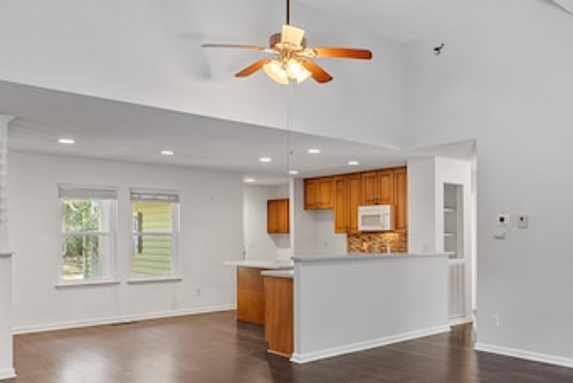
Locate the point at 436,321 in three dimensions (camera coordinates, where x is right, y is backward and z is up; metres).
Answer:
(1.87, -6.52, -1.62)

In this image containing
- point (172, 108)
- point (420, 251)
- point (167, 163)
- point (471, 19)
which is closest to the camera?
point (172, 108)

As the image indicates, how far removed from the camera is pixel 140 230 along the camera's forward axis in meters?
8.53

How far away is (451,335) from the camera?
6.32 meters

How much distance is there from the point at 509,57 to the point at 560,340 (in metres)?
2.90

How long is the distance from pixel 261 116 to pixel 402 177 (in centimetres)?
305

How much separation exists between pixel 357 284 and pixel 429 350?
105cm

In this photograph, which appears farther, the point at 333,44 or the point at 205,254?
the point at 205,254

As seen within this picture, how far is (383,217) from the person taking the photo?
7726 mm

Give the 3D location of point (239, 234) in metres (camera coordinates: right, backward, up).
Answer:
(-0.74, -9.34, -0.73)

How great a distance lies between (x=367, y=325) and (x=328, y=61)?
290cm

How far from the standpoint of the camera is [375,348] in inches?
229

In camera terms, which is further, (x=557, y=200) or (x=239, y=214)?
(x=239, y=214)

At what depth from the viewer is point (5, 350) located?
17.4 feet

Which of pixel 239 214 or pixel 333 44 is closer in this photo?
pixel 333 44

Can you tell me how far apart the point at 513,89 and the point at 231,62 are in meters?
2.84

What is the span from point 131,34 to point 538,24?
3768mm

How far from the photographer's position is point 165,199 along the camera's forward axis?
342 inches

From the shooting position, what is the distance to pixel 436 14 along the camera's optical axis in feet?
18.8

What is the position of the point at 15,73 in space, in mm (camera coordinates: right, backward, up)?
(-1814, -4133, 803)

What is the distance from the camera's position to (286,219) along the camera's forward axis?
35.0 ft

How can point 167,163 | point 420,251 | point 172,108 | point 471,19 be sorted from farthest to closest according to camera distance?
point 167,163, point 420,251, point 471,19, point 172,108

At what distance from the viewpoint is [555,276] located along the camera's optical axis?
4915 mm
